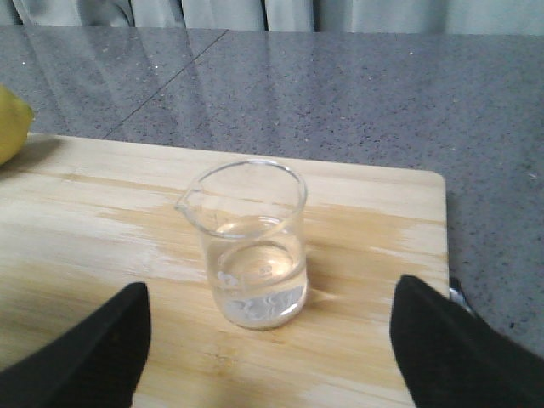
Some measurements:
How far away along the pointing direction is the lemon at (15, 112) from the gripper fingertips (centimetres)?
~19 centimetres
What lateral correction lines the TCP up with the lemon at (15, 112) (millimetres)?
Left 174 millimetres
